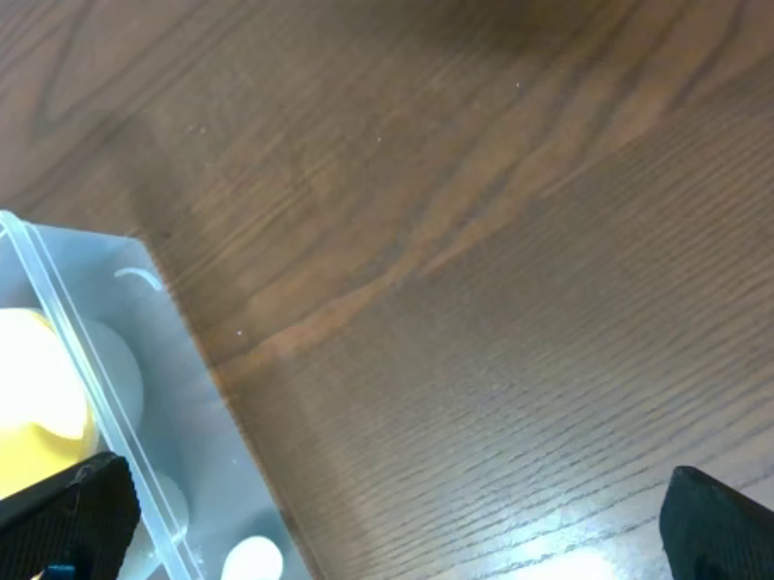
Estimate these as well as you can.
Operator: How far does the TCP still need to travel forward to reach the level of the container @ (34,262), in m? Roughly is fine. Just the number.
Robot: 0.19
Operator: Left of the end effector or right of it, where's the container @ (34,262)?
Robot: left
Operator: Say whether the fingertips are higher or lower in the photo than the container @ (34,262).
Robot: lower
